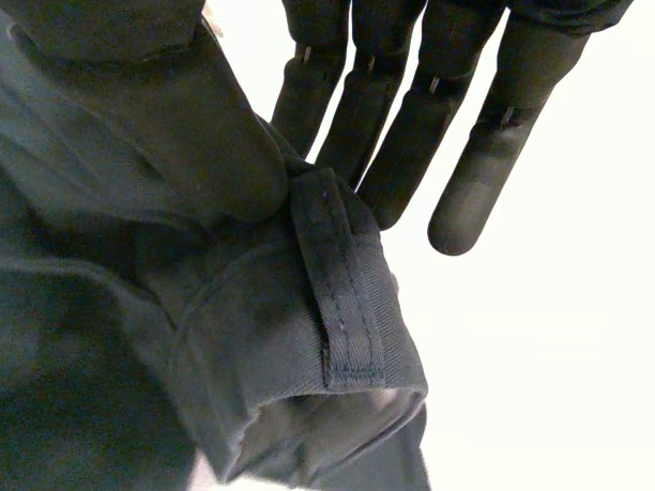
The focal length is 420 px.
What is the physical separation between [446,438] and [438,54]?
1.468 feet

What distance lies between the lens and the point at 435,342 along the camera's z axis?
24.22 inches

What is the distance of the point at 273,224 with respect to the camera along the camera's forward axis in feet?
0.325

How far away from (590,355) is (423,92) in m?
0.581

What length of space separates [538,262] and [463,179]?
533mm

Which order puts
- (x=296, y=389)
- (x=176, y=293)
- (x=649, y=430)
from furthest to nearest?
(x=649, y=430) → (x=176, y=293) → (x=296, y=389)

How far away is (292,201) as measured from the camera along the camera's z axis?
9.7cm

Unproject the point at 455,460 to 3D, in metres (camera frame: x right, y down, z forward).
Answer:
(0.135, 0.227, 0.445)

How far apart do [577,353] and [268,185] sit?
617 mm

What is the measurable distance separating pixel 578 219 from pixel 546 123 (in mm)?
137

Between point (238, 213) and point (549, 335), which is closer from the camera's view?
point (238, 213)

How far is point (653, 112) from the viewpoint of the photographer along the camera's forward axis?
516 millimetres

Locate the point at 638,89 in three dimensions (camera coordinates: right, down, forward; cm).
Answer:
(38.8, -19.5, 52.1)

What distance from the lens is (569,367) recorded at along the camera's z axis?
1.894 feet

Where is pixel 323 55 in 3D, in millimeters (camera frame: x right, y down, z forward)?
(-1, -58, 128)

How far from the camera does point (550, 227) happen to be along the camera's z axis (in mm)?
577

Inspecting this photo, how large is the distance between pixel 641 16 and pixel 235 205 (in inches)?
25.52

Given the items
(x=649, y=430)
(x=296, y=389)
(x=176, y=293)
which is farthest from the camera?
(x=649, y=430)

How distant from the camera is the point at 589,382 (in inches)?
22.37

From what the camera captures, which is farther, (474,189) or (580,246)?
(580,246)

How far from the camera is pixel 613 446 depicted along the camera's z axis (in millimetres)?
560

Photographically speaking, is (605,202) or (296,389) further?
(605,202)

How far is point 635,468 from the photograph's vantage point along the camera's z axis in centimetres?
55.0
